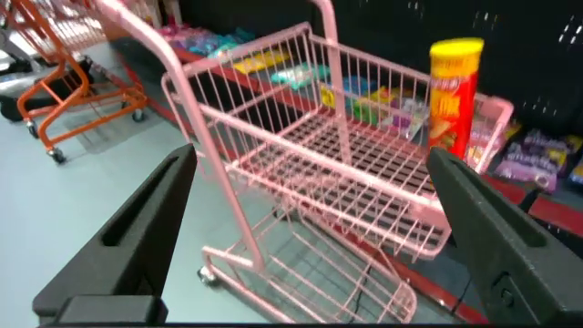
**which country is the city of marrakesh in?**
marrakesh is in morocco.

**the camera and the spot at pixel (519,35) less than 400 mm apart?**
No

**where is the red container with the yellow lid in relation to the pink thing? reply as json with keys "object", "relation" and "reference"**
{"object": "red container with yellow lid", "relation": "in", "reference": "pink cart"}

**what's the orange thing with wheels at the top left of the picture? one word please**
cart

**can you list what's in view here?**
there's a pink wire shopping cart, a red canister with a yellow lid, an orange cart, some colorful packages along a black backing, and two dark gripper fingers.

